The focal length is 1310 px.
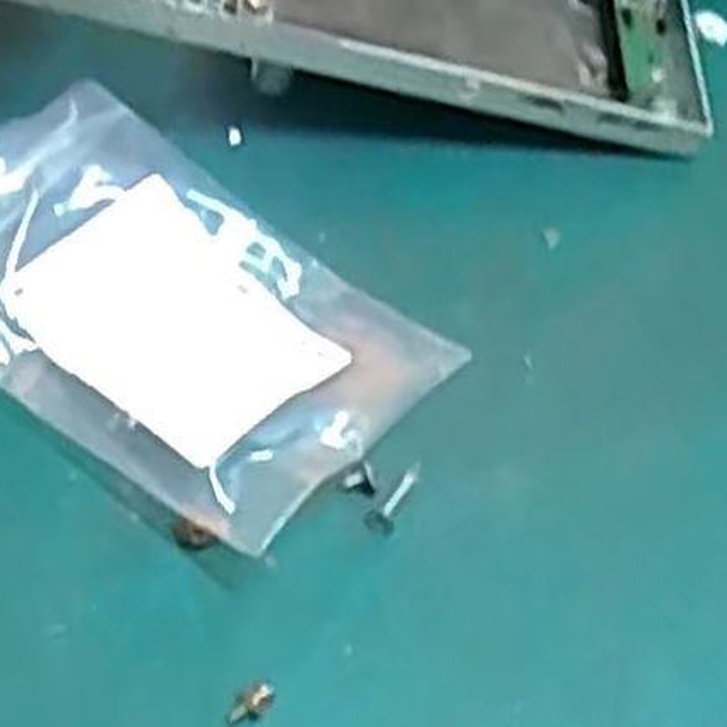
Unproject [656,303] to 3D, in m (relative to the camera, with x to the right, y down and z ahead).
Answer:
(0.072, -0.015, 0.330)

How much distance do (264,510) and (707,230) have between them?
0.497 feet

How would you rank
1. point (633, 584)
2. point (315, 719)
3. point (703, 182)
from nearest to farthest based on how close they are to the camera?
point (315, 719) → point (633, 584) → point (703, 182)

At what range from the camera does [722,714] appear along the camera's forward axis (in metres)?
0.268

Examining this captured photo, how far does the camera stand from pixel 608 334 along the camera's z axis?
1.054 ft

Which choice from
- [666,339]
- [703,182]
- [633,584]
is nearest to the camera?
[633,584]

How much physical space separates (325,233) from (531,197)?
55mm

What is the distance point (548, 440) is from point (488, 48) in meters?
0.113

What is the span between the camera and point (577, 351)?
0.317 meters

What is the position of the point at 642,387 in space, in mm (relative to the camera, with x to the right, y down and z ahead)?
(65, 5, 314)

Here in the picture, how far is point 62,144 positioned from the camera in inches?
12.39

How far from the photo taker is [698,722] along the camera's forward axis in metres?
0.267

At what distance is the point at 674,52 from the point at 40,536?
21.4 centimetres

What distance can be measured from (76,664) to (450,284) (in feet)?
0.422

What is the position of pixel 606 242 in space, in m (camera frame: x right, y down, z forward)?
(0.061, -0.031, 0.339)

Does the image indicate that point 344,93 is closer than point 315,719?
No

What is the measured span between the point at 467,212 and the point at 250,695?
5.47 inches

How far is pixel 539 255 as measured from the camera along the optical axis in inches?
13.03

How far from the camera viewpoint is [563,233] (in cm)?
33.6

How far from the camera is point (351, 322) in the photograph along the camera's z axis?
0.311m

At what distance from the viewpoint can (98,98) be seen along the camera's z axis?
0.326 m

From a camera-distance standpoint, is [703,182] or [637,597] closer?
[637,597]

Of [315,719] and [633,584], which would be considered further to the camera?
[633,584]
